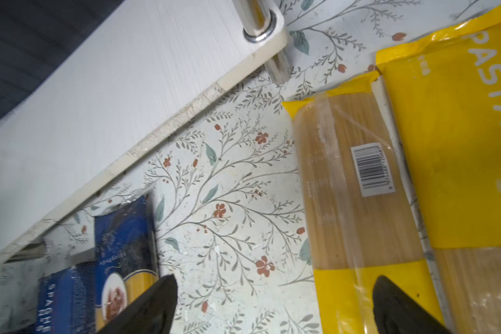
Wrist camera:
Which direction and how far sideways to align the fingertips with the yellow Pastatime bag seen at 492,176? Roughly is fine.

right 142 mm

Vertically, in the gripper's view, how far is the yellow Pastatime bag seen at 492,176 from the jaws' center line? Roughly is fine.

up 27 mm

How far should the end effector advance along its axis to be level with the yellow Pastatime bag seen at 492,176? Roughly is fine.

52 mm

